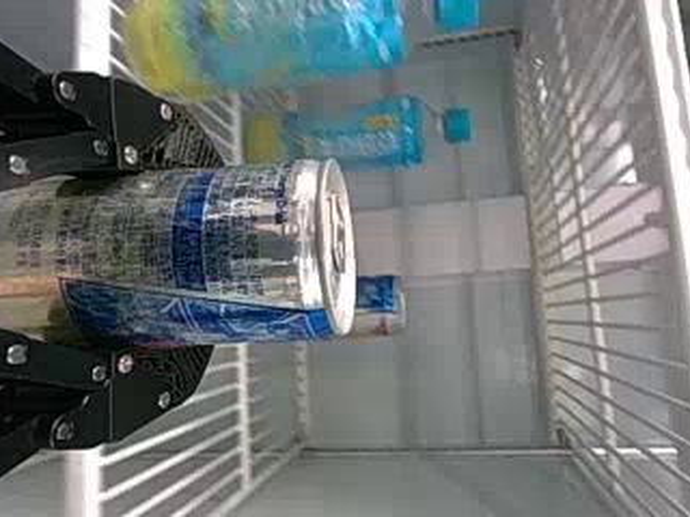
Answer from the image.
- which farther the spot at pixel [585, 253] or the silver-and-blue can @ [255, 231]: The spot at pixel [585, 253].
- line length the spot at pixel [85, 358] to the silver-and-blue can @ [255, 231]: 2.0 inches.
- closer one (the spot at pixel [173, 91], the spot at pixel [190, 322]): The spot at pixel [190, 322].
- 3D dist the spot at pixel [173, 91] to the spot at pixel [190, 322]: 8.3 inches.
